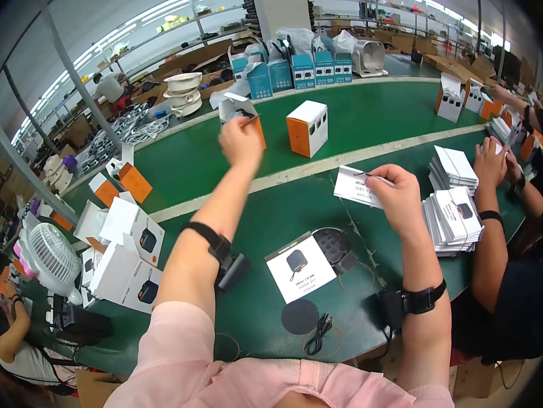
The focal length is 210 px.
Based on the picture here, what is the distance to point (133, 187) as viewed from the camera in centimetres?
50.8

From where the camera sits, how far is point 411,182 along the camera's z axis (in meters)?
0.246

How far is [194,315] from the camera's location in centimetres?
19.5

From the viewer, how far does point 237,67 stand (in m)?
0.786

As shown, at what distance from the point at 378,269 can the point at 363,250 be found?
4.8 centimetres

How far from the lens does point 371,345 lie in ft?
0.868

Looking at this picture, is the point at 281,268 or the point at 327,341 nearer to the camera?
the point at 327,341

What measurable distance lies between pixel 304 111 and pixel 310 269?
355mm

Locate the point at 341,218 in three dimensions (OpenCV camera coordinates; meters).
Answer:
(0.144, 0.029, 0.411)

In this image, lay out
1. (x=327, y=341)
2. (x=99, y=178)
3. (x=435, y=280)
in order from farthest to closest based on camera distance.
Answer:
1. (x=99, y=178)
2. (x=327, y=341)
3. (x=435, y=280)

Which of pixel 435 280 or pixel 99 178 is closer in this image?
pixel 435 280

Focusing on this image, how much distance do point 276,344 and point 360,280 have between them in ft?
0.603

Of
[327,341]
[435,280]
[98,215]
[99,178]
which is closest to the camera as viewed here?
[435,280]

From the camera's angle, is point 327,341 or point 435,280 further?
point 327,341

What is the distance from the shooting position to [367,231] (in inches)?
15.11

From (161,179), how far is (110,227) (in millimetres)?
490

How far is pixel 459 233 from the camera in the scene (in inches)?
9.94

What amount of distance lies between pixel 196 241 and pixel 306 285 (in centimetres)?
20.4

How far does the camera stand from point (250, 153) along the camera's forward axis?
1.164 ft

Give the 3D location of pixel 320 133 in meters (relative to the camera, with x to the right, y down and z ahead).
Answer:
(0.128, -0.181, 0.511)

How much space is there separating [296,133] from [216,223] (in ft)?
1.022

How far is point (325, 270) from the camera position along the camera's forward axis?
0.353 meters

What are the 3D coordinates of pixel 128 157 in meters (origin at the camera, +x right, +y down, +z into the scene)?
(-0.415, -0.137, 0.491)
